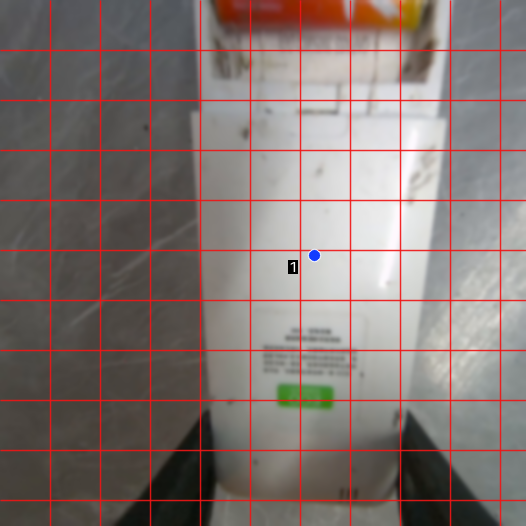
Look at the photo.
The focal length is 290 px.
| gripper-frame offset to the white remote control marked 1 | 0 centimetres to the right, 6 centimetres up and 0 centimetres forward |
